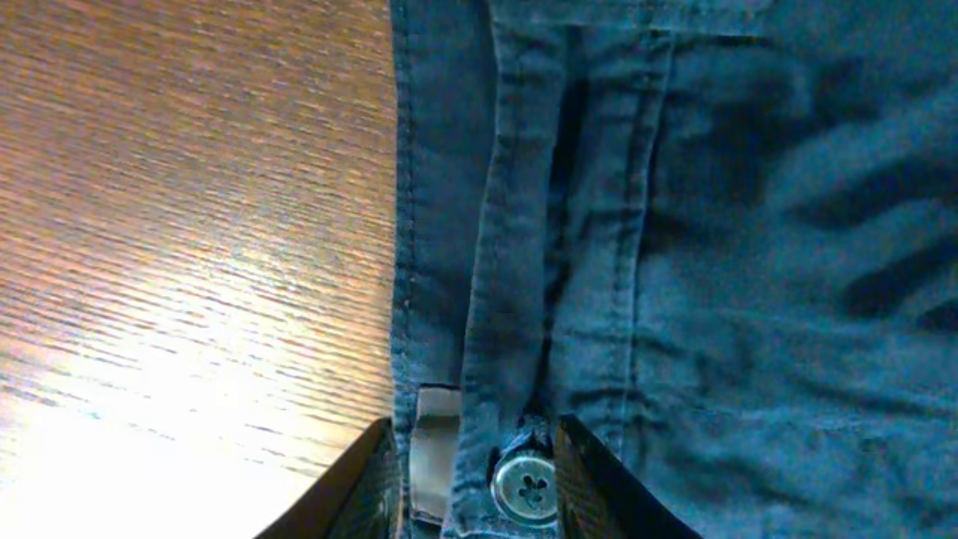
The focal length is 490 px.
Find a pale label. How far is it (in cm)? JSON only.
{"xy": [436, 436], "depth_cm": 11.2}
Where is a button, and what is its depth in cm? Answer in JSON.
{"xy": [524, 482], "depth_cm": 11.2}
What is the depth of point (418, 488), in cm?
11.4
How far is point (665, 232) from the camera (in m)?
0.101
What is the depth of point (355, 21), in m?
0.093
